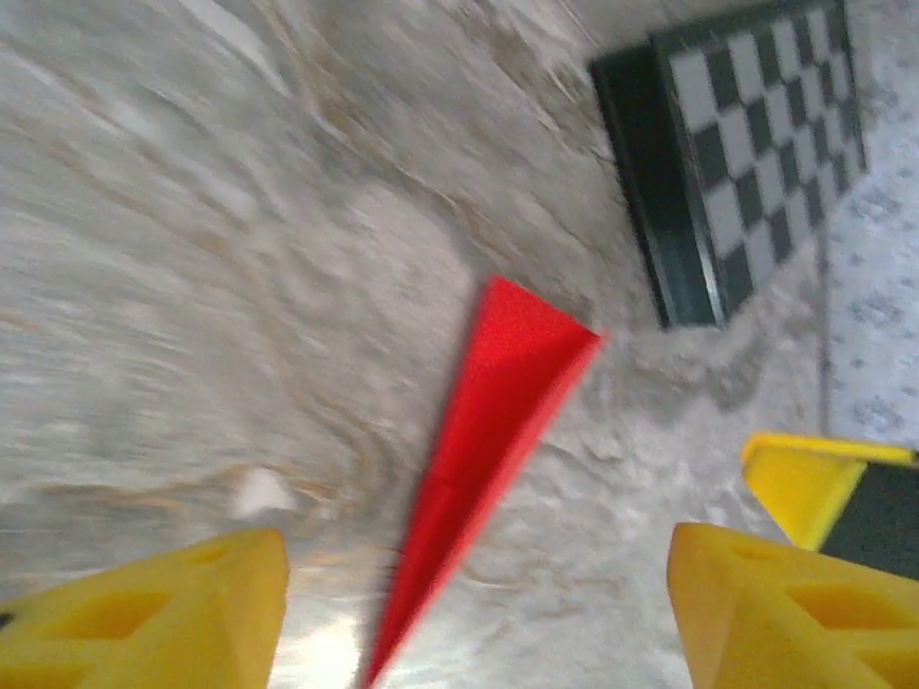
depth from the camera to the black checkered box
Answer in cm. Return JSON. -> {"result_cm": 37.6}
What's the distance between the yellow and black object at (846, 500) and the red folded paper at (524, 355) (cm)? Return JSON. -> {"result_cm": 14.7}
